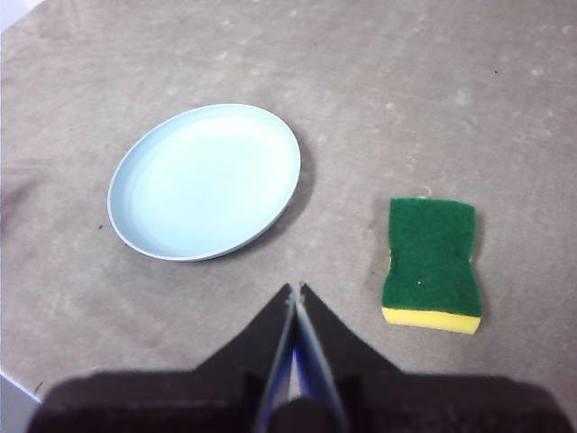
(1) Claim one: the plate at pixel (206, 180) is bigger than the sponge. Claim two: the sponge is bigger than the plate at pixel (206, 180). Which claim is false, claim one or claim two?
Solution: Claim two.
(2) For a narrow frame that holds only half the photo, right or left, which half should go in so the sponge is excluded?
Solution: Left.
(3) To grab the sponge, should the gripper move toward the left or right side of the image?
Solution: Right.
